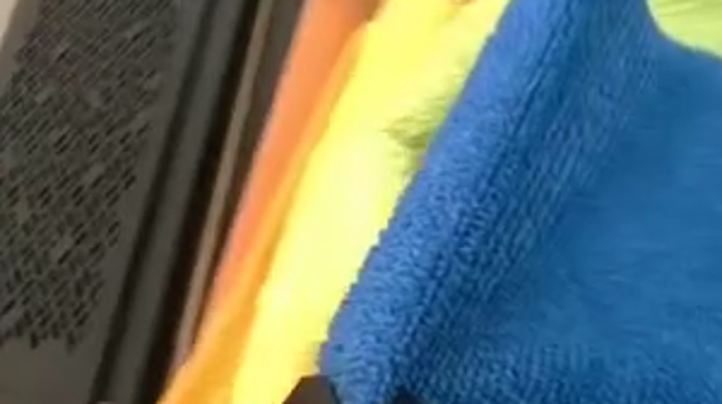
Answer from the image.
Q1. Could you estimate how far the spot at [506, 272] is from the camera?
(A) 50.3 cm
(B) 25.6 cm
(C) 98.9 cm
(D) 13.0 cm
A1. (D)

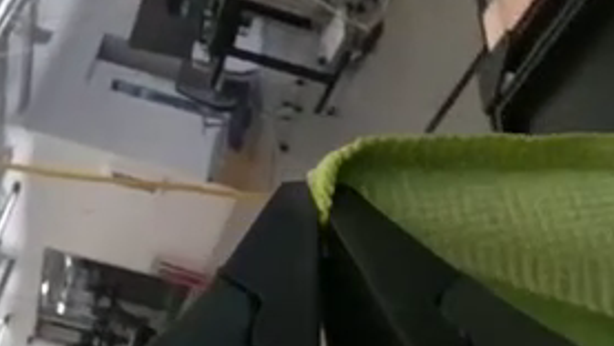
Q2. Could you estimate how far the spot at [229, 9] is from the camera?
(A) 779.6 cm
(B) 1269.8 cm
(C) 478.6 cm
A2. (C)

